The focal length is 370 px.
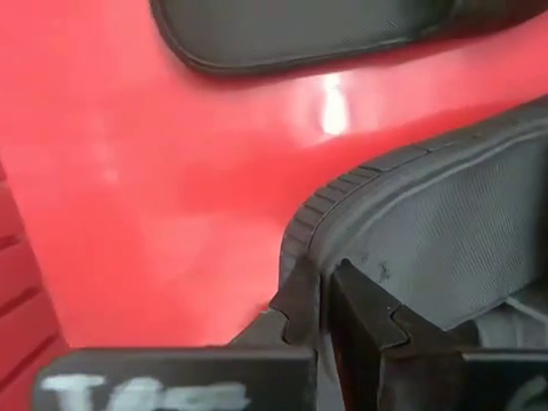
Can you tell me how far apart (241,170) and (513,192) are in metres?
0.146

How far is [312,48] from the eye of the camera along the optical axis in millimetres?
199

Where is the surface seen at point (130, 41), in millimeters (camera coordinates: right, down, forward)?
(-80, -92, 212)

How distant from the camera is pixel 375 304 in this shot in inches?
2.95

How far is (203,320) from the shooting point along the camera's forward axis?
23.8 centimetres

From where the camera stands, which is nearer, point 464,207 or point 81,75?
point 464,207

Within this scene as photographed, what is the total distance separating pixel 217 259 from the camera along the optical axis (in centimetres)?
23.3

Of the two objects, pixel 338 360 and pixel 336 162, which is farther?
pixel 336 162

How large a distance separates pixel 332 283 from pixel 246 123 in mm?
154

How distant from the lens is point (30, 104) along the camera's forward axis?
0.212 meters

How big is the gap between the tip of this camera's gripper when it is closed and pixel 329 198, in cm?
2.3

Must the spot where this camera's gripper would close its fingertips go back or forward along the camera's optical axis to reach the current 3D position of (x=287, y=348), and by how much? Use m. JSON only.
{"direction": "back", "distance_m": 0.071}

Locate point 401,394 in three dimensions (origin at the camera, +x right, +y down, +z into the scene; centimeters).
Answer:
(1.8, 2.7, 5.2)

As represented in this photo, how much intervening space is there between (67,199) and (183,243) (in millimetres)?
71

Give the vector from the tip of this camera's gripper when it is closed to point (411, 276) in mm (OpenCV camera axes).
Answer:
(46, 12, 54)

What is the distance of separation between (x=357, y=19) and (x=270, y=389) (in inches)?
7.93

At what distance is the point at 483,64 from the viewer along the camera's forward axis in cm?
22.3

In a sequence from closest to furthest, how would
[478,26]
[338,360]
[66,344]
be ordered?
[338,360], [478,26], [66,344]

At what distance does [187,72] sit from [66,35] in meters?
0.067

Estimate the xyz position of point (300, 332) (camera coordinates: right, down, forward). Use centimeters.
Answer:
(0.5, 2.2, 6.4)

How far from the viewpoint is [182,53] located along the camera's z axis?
0.660 feet

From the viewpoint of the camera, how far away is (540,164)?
17.7cm

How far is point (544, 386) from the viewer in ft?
0.118

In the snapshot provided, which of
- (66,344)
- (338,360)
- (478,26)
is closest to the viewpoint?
(338,360)

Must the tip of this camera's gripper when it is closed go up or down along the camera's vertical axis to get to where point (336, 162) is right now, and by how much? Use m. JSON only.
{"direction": "up", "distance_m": 0.046}

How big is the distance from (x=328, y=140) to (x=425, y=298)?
10.8 cm

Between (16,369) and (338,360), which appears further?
(16,369)
